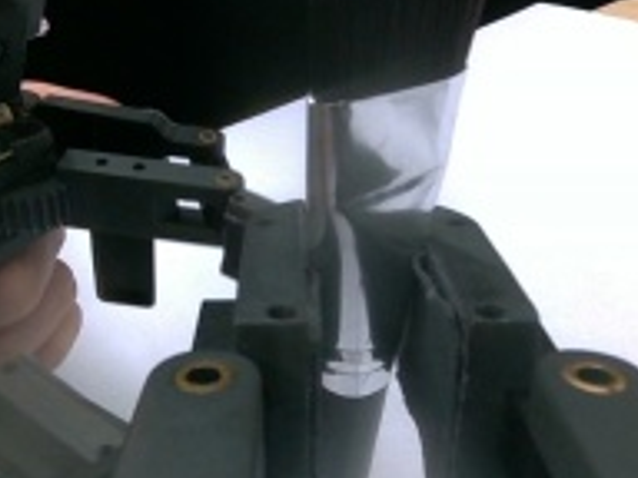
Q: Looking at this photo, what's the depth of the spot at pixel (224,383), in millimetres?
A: approx. 63 millimetres
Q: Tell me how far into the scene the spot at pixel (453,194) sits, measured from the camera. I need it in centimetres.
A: approx. 37.2 centimetres
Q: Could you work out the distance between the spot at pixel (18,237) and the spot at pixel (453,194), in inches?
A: approx. 9.3 inches
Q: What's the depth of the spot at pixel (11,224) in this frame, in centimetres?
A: approx. 18.4 centimetres
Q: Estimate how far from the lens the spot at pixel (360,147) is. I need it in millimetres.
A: approx. 78 millimetres
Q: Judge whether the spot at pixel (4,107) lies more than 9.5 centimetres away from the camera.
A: yes
